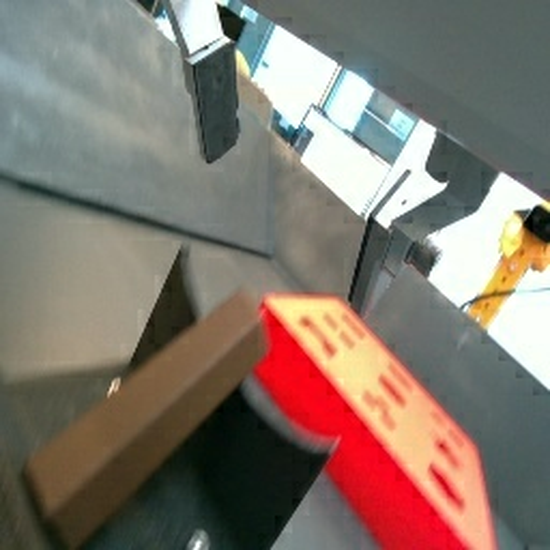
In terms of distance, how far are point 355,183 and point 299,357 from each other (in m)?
2.193

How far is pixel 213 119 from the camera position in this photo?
0.561 feet

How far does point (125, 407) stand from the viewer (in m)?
0.128

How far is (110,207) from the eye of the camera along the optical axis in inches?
13.73

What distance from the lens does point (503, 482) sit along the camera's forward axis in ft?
1.505

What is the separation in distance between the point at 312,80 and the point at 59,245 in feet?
14.031

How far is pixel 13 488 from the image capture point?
0.337 feet

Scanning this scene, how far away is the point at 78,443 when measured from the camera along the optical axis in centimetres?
11.8

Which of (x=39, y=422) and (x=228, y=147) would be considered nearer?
(x=39, y=422)

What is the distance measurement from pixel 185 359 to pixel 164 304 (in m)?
0.067

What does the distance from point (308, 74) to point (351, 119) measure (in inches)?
28.47

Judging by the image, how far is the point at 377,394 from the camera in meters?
0.320

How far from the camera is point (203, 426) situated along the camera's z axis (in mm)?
183

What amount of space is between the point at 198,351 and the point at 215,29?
11.1 centimetres

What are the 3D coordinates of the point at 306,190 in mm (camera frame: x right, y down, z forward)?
(72, -123, 648)

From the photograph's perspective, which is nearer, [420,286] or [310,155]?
[420,286]

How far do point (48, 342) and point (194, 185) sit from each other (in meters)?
0.302

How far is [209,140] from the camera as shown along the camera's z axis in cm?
17.6

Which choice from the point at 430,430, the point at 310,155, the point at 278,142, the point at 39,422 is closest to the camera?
the point at 39,422

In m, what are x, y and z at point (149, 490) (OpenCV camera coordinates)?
(-0.058, 0.079, 0.162)

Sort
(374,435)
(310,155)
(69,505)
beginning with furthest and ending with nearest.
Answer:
(310,155)
(374,435)
(69,505)

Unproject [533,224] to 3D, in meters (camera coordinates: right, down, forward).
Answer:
(0.398, -0.057, 0.498)

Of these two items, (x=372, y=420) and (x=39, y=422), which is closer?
(x=39, y=422)
